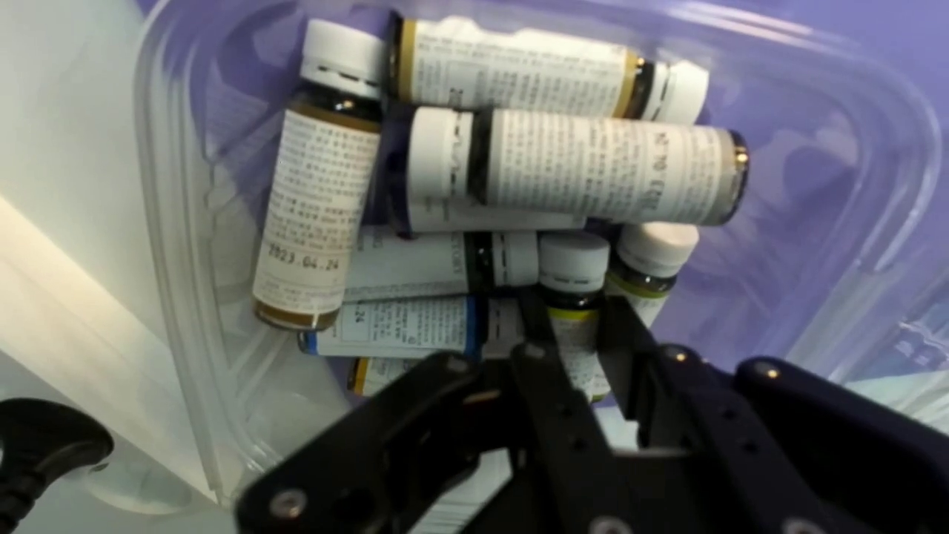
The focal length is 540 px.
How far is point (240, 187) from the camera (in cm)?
17.1
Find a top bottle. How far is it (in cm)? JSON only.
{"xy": [463, 67], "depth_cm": 12.1}
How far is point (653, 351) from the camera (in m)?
0.13
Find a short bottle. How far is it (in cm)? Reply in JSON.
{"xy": [654, 249], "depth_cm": 15.2}
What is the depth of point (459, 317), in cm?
16.6
